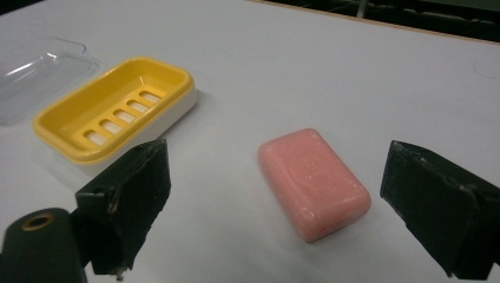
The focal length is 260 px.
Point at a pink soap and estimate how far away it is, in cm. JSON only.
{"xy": [314, 181], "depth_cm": 17.6}
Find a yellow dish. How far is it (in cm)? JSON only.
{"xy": [114, 109], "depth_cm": 26.2}
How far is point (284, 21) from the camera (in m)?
0.41
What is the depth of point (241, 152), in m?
0.23
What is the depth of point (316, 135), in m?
0.20
